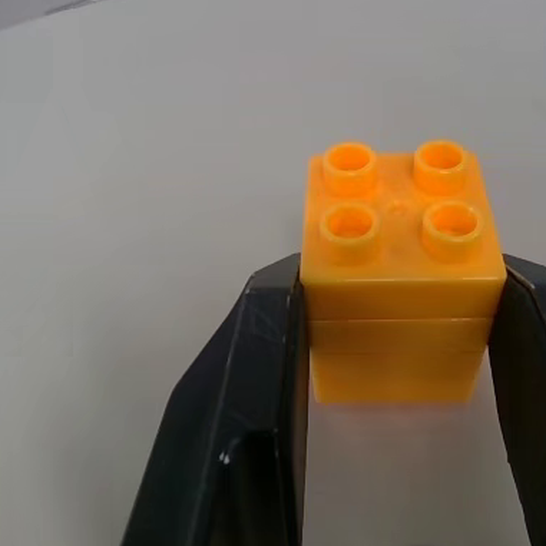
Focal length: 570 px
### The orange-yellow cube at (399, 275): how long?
0.04 m

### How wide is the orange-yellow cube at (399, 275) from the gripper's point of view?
0.03 m

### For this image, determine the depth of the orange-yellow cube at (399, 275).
0.08 m

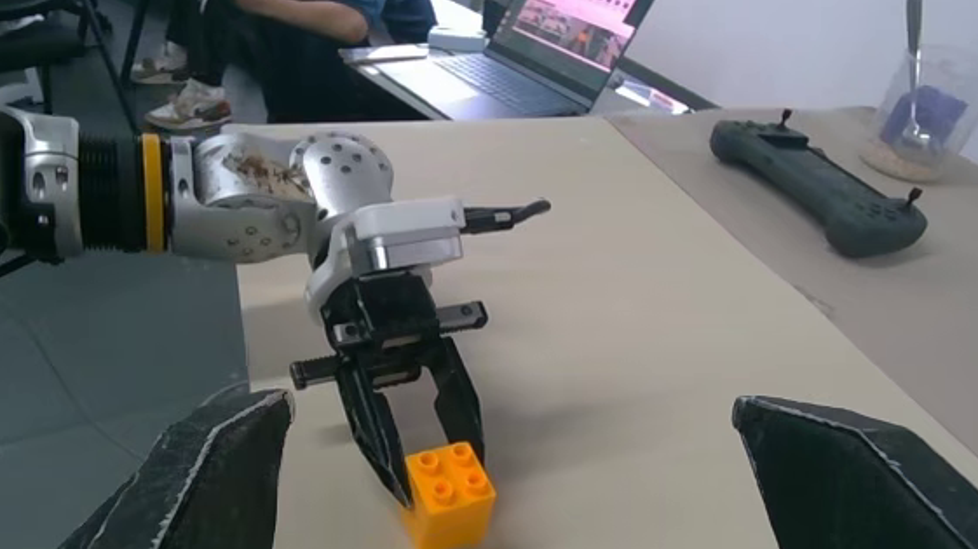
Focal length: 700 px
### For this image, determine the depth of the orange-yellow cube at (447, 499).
0.28 m

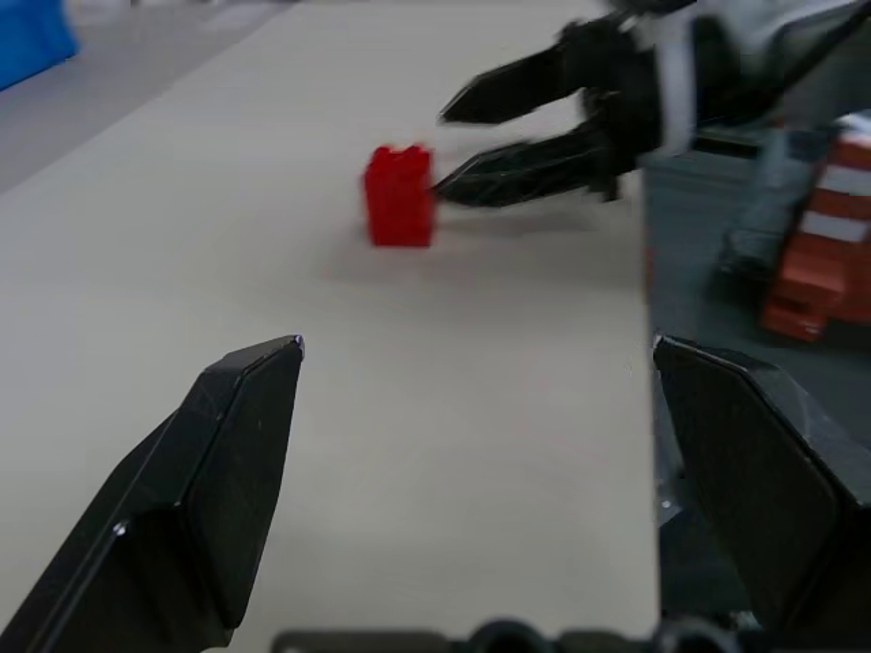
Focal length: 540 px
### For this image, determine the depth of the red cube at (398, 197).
0.25 m

